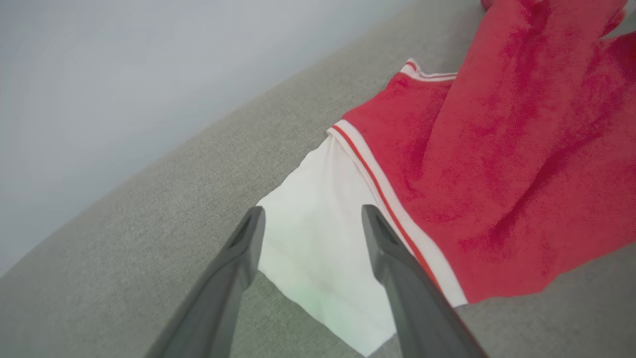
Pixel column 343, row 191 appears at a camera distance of 0.19 metres.
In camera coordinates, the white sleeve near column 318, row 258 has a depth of 0.17 metres.
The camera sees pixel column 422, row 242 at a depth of 0.17 metres.
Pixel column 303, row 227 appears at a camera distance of 0.18 metres.
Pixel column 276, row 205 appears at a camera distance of 0.20 metres.
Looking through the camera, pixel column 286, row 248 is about 0.18 metres away.
